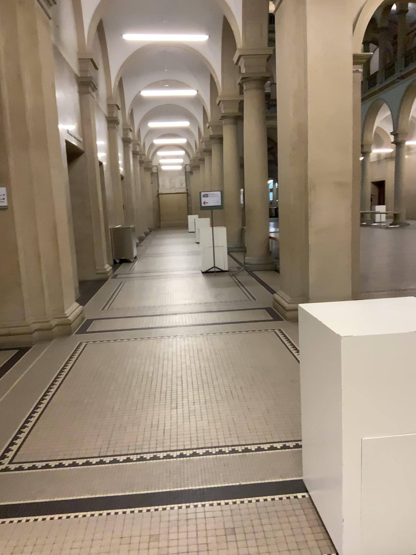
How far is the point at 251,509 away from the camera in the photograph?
2297 millimetres

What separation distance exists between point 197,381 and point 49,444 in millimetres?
1349

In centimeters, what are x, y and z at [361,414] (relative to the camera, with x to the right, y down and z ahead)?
(60, 54, 182)

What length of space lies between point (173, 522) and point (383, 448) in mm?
1071

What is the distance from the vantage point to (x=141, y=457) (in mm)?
2824

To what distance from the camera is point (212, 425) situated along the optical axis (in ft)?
10.5

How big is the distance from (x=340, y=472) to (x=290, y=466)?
0.86 meters

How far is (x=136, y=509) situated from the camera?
2.34m

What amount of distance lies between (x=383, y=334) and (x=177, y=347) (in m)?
3.36

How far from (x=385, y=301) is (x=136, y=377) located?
2522 millimetres

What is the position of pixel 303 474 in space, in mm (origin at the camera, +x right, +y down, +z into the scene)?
(484, 1018, 2371)

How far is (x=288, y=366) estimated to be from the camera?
14.1 feet

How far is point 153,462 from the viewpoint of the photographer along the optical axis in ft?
9.08

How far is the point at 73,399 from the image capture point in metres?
3.74

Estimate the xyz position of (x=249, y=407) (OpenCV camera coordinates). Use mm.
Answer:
(300, 980, 3447)

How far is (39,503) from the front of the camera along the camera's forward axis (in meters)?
2.43

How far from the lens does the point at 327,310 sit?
218 centimetres
